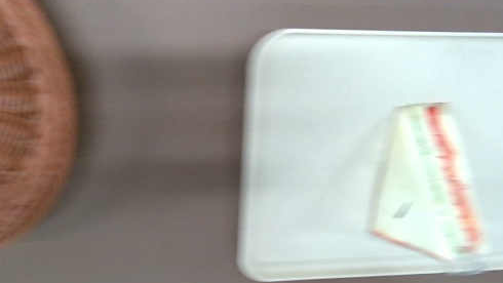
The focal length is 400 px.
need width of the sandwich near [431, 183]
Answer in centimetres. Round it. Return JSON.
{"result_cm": 10}
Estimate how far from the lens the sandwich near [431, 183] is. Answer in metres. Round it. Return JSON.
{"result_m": 0.35}
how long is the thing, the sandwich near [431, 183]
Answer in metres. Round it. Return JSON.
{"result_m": 0.14}
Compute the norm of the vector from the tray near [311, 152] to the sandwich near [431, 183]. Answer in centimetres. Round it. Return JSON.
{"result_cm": 11}
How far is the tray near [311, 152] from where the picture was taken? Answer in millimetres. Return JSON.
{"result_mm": 394}
